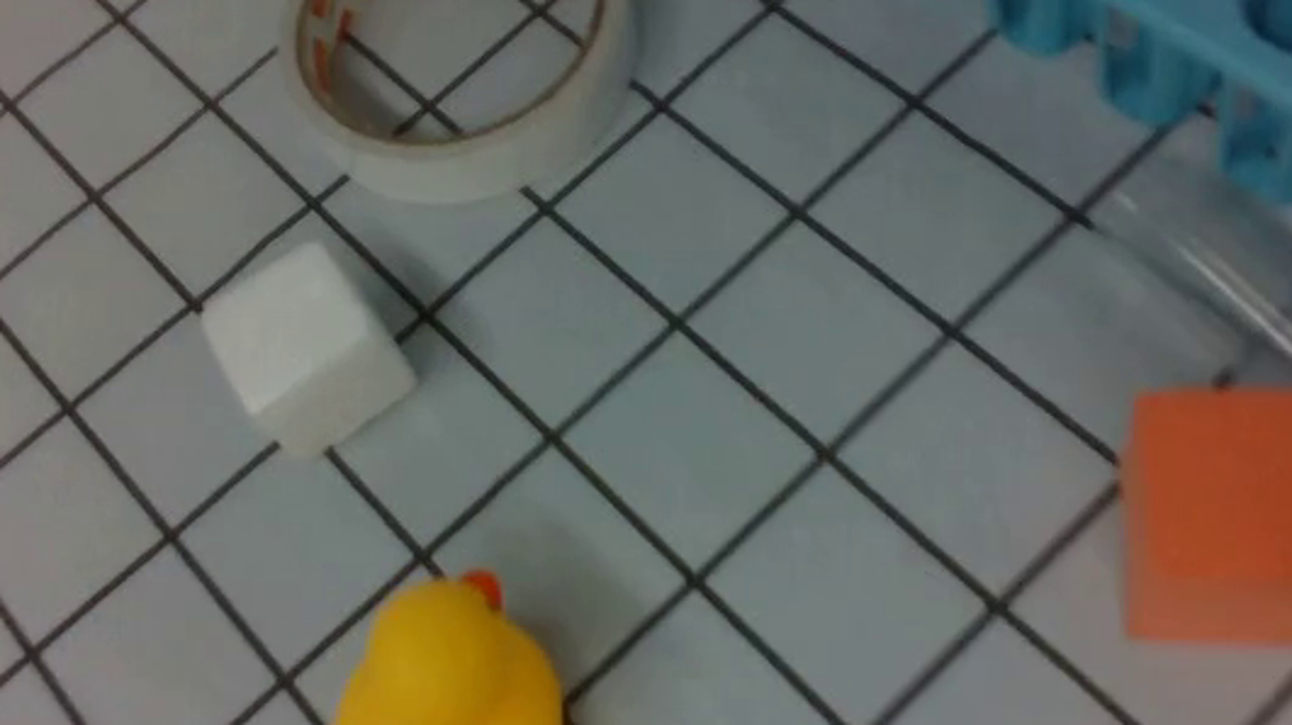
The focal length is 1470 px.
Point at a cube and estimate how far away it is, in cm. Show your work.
Location: (1242, 516)
Endpoints: (1244, 388), (1244, 645)
Size in pixels = 645 - 388 = 257 px
Actual size ≈ 6.1 cm
Distance = focal length × actual size / size in pixels = 1470 × 6.1 / 257 = 34.9 cm
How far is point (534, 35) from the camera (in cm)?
47.0
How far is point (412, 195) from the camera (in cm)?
45.3
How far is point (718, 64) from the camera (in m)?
0.454
